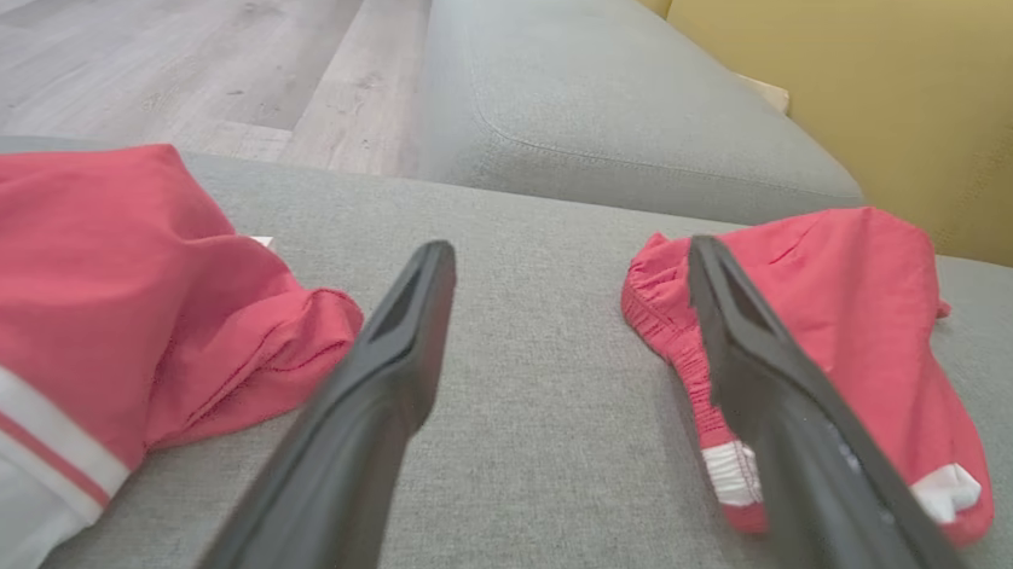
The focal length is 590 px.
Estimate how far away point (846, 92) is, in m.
0.92
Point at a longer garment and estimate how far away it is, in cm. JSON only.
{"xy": [48, 323], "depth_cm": 15.6}
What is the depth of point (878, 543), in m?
0.06
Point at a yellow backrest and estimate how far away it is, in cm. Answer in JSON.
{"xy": [994, 69], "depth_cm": 69.5}
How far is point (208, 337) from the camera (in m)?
0.21
